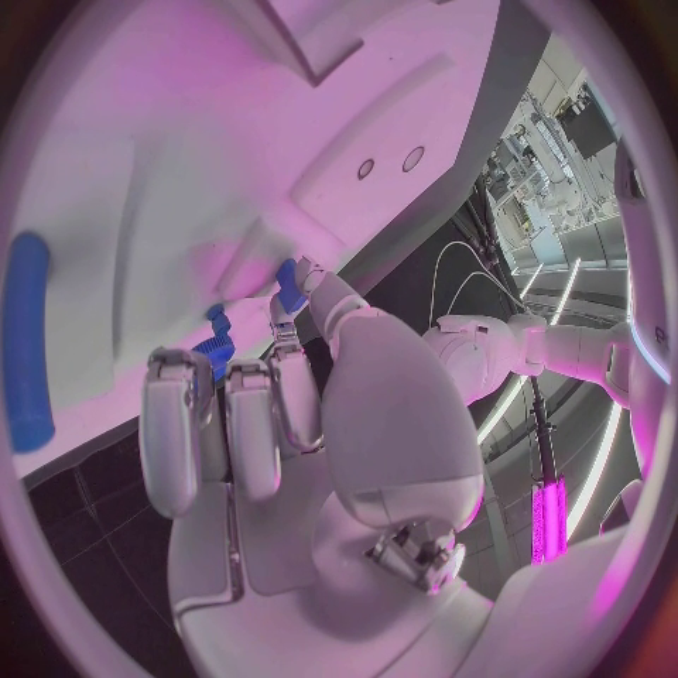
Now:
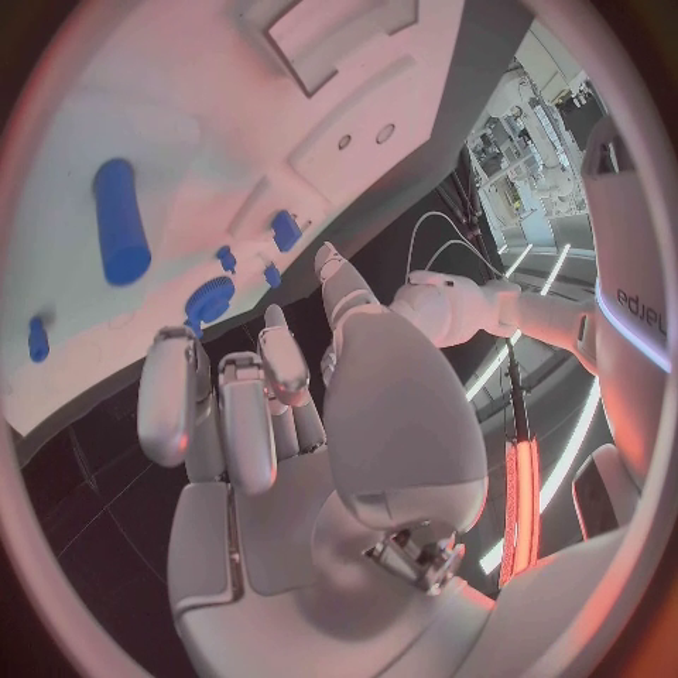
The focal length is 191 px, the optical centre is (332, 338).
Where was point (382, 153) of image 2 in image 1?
[406, 183]
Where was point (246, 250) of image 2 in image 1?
[246, 305]
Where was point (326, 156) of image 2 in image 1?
[342, 188]
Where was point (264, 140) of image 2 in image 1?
[255, 166]
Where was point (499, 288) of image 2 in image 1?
[525, 324]
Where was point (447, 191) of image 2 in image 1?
[461, 220]
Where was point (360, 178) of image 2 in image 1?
[381, 214]
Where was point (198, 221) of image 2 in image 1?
[175, 280]
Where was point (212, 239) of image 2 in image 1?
[199, 298]
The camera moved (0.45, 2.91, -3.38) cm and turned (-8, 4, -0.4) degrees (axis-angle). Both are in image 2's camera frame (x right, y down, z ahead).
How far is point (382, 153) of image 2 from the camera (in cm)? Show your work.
Same point in image 1: (406, 183)
Lens distortion: too large to triangulate
Depth by eye ~ 16.6 cm
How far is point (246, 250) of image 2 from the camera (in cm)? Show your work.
Same point in image 1: (246, 305)
Lens distortion: too large to triangulate
Depth by eye ~ 18.3 cm
